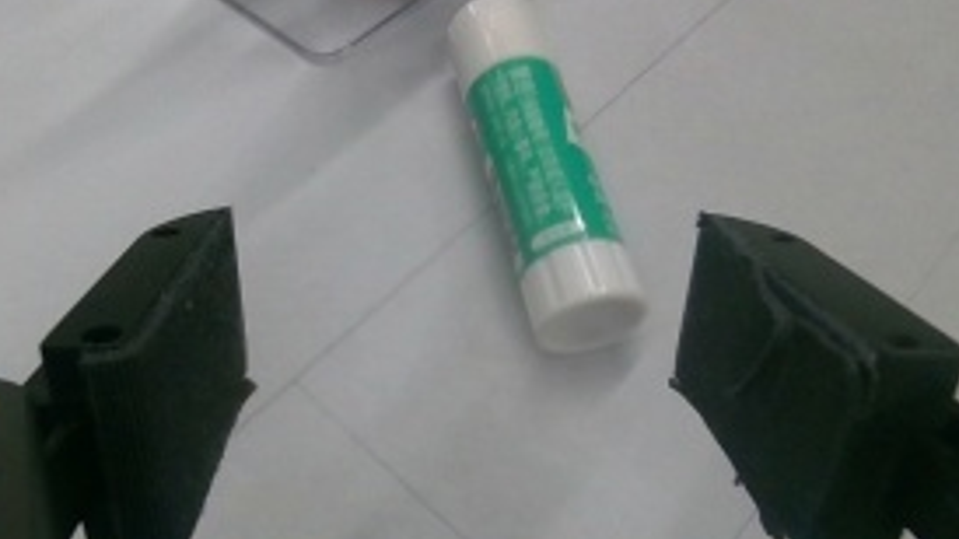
In the real world, how wide is the green label at (540, 166)? Reply in plain English.
Edge to edge, the green label at (540, 166) spans 2.1 centimeters.
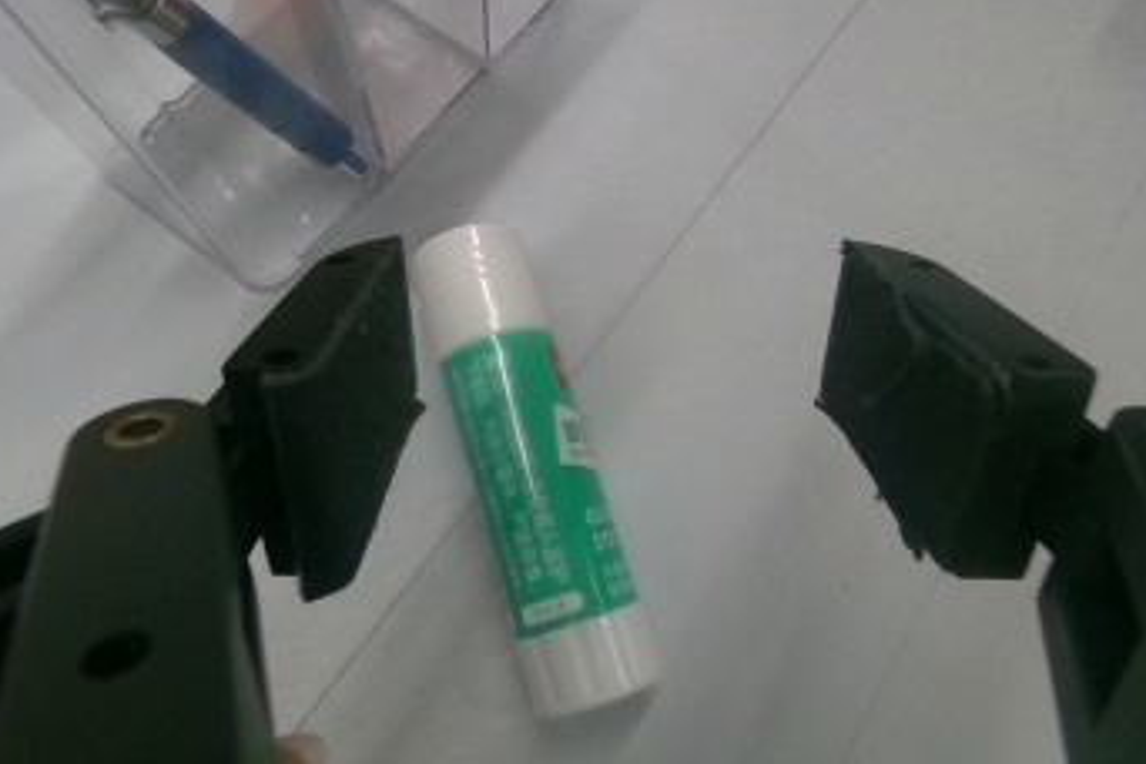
In the real world, how wide is the glue stick at (584, 645)? Reply in plain English.
Edge to edge, the glue stick at (584, 645) spans 2.3 centimeters.
